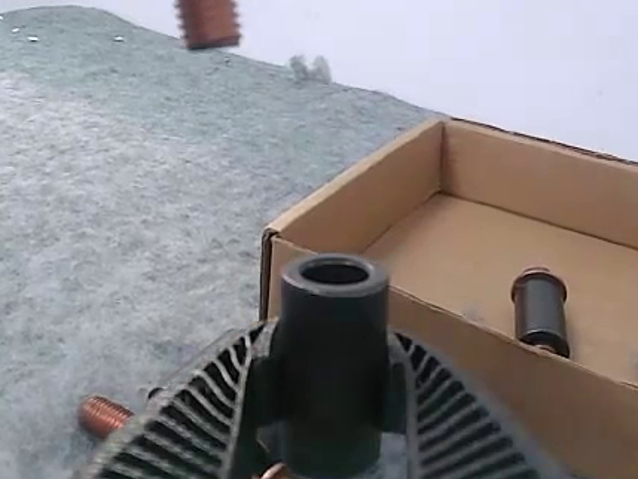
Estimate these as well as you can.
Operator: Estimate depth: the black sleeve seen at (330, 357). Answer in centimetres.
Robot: 11.4 centimetres
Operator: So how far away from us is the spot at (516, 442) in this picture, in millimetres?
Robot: 93 millimetres
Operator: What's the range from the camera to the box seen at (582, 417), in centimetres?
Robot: 19.3 centimetres
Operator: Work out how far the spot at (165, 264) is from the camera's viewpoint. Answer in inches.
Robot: 11.6 inches
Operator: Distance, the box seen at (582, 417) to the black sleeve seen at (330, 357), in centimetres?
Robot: 11.2 centimetres
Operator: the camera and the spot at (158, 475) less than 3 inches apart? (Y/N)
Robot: N
